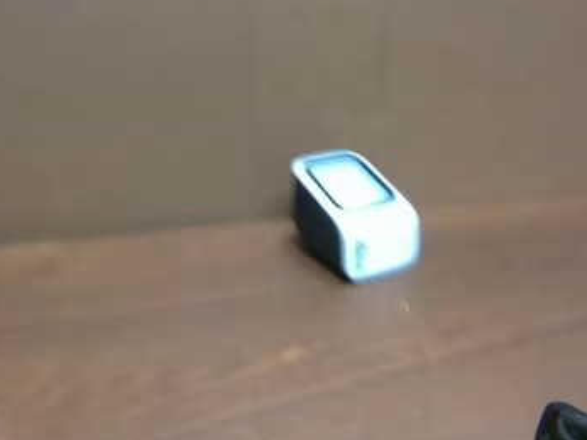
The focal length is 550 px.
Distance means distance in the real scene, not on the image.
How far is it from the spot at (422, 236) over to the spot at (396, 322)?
0.182 m
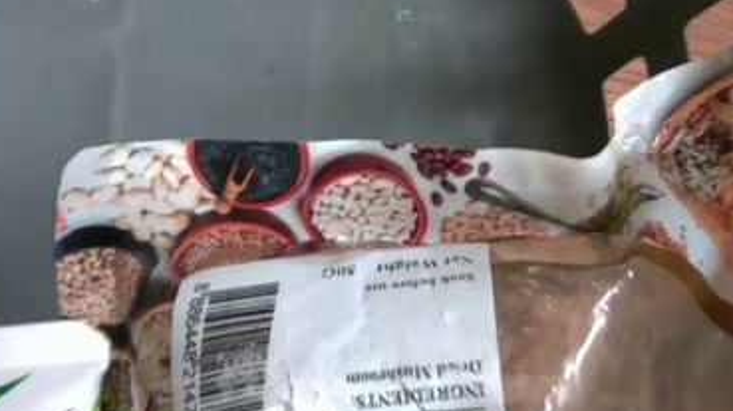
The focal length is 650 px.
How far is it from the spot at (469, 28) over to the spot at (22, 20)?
0.089 m
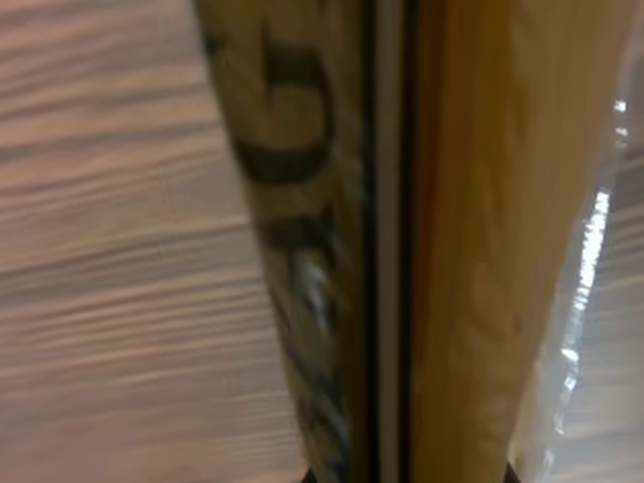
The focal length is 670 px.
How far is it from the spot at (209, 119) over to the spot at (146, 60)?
0.019 m
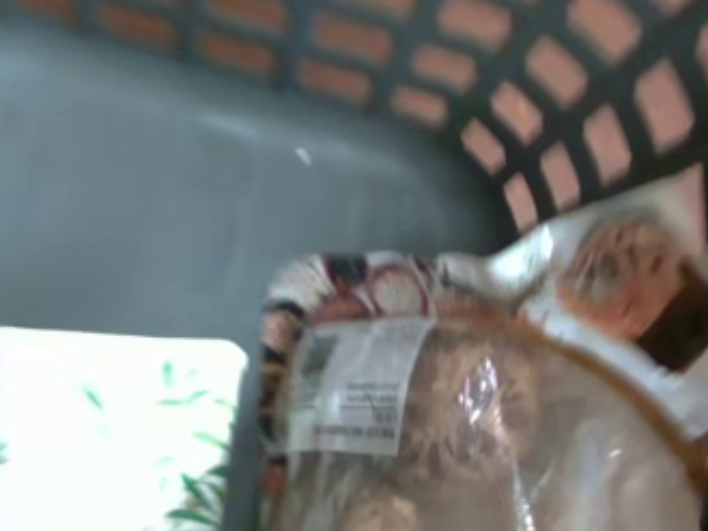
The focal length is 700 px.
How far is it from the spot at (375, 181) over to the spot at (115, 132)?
0.097 m
